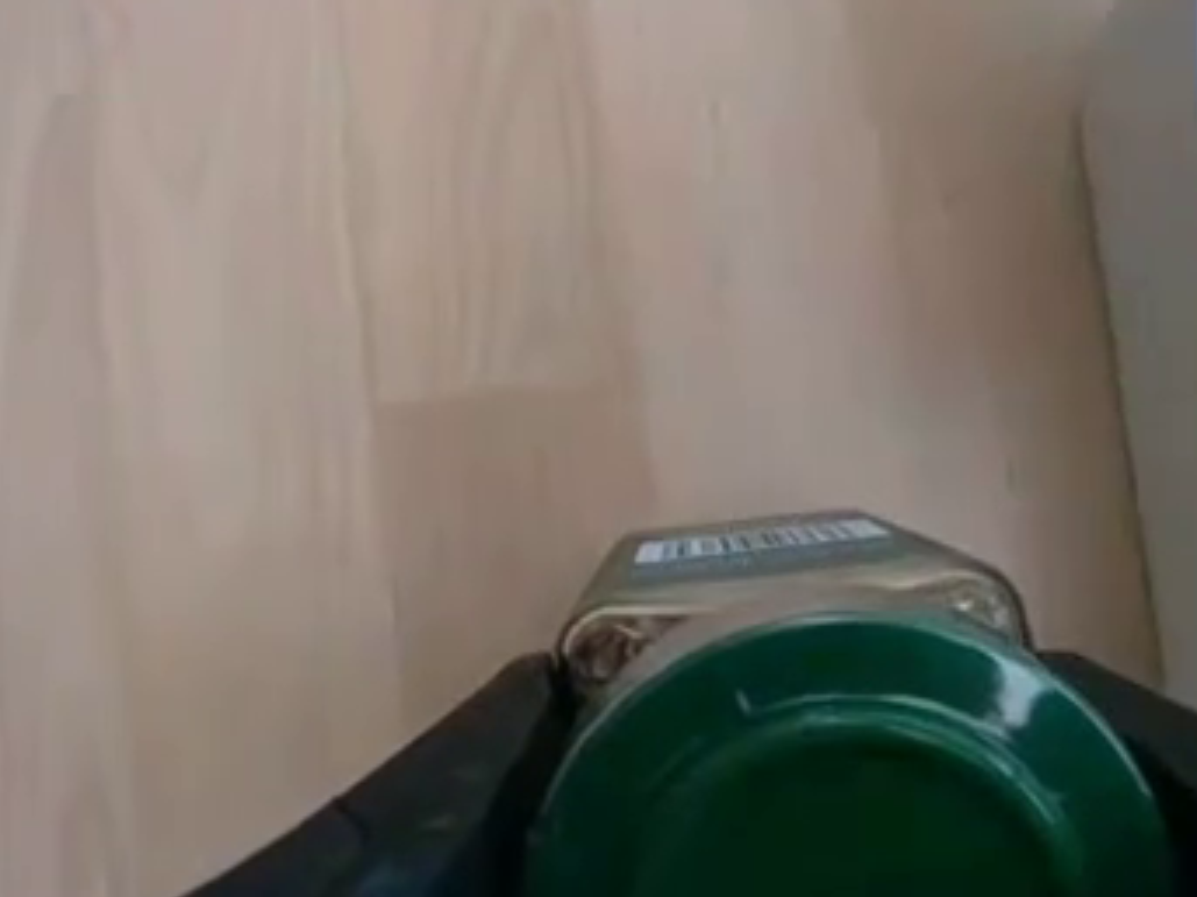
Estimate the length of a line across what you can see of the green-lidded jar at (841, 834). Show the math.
Actual size ≈ 4.0 cm
Edges: (535, 834), (1160, 834)
Apparent size = 1160 − 535 = 625 px
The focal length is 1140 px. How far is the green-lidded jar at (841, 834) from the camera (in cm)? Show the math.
Depth = focal length × actual size / apparent size = 1140 × 4.0 / 625 = 7.3 cm
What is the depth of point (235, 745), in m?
0.191
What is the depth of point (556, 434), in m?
0.195
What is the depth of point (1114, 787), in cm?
7.3
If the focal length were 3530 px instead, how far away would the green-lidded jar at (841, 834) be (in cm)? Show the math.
Depth = focal length × actual size / apparent size = 3530 × 4.0 / 625 = 22.6 cm
